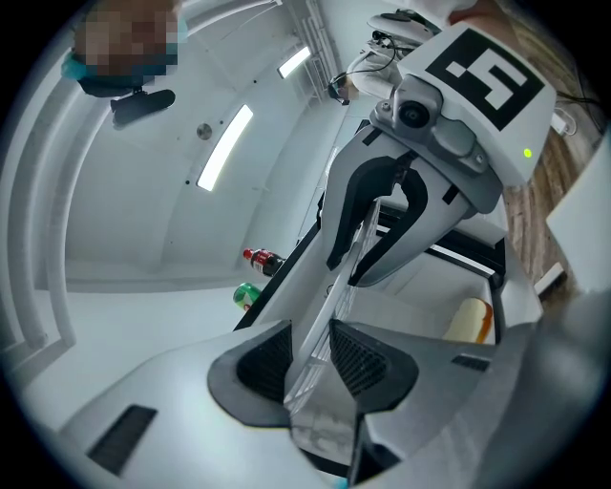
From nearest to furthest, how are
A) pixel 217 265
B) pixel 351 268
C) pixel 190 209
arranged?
pixel 351 268 → pixel 190 209 → pixel 217 265

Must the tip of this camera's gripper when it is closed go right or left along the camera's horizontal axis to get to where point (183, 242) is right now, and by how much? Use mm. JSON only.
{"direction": "left", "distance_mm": 1768}

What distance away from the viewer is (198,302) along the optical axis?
112.3 cm

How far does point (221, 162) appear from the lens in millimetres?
1344

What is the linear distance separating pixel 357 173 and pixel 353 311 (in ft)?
1.143

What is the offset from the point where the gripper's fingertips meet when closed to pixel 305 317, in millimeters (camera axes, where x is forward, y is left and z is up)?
(226, 15, -129)

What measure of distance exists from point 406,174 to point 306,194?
9.315 feet

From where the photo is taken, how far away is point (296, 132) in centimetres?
286.0

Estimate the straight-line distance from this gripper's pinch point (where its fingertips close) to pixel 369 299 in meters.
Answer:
0.310

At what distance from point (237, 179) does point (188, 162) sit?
0.871 metres

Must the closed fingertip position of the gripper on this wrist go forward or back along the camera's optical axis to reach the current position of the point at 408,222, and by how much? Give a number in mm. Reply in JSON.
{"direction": "back", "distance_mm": 30}

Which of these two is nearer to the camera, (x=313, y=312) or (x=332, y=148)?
(x=313, y=312)

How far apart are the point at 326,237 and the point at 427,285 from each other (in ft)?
1.032

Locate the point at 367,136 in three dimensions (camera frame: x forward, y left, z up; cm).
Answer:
(8.4, -4.2, 7.7)

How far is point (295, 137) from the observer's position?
112.37 inches

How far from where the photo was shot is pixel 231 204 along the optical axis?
2.274 m

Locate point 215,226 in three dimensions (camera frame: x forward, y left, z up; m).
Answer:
(2.117, 1.512, 0.287)

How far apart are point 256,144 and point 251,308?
2.943 metres

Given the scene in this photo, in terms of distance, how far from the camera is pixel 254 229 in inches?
111.59

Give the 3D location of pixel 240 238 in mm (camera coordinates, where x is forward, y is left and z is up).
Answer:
(2673, 1326, 118)

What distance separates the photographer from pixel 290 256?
0.787 feet

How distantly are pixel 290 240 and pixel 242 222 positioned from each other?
993 mm

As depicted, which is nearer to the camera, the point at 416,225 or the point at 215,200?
the point at 416,225

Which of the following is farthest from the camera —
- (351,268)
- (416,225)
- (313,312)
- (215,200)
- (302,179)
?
(302,179)

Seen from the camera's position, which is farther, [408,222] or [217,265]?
[217,265]

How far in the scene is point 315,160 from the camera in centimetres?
277.6

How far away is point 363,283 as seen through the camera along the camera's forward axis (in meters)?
0.094
